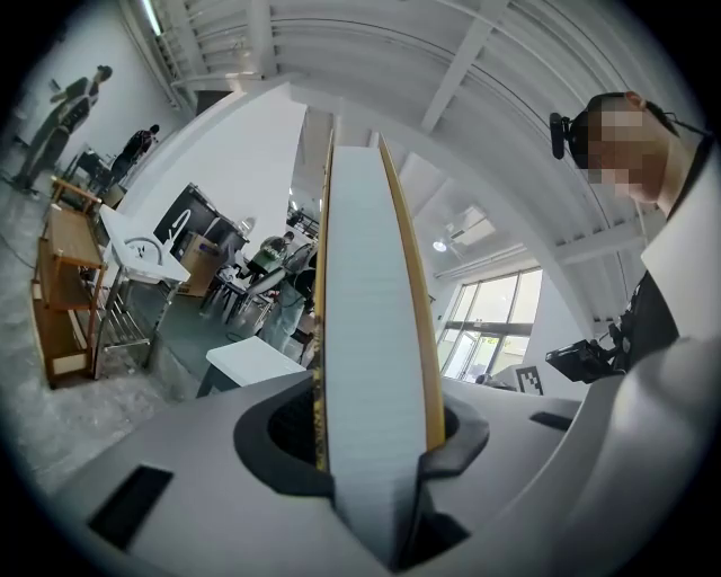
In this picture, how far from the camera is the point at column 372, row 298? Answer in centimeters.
Maybe 8.0 cm.
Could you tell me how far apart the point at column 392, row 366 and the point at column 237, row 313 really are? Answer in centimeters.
It's about 289.2 cm.
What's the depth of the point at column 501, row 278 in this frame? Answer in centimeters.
That's 495.1 cm.
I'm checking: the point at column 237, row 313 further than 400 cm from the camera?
No
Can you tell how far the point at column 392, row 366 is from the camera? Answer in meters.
The point at column 392, row 366 sits about 0.070 m away.
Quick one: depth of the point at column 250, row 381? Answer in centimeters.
The point at column 250, row 381 sits about 50.6 cm away.
